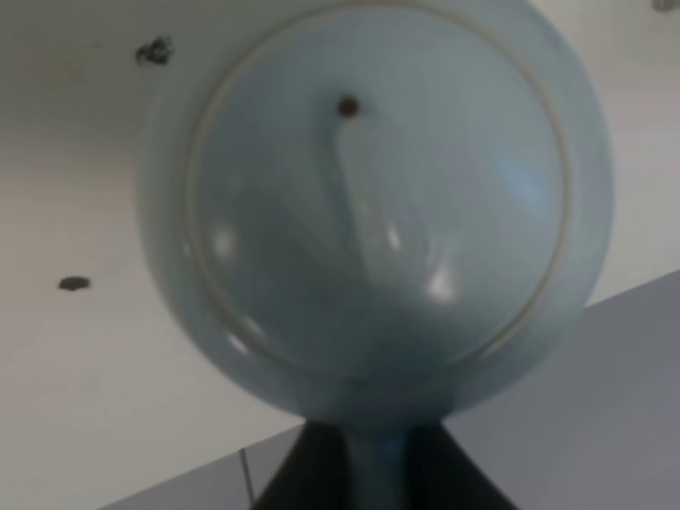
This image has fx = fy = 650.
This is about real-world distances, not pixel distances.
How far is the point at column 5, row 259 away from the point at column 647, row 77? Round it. Between the point at column 5, row 259 and the point at column 647, row 77, the distance is 25cm.
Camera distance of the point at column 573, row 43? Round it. The point at column 573, row 43 sits 22cm from the camera.
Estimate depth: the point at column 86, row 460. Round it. In this image, the depth of the point at column 86, row 460 is roughly 38cm.
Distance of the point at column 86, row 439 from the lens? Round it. The point at column 86, row 439 appears at a camera distance of 36cm.
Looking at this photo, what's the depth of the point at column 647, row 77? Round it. Measured from the camera, the point at column 647, row 77 is 25cm away.
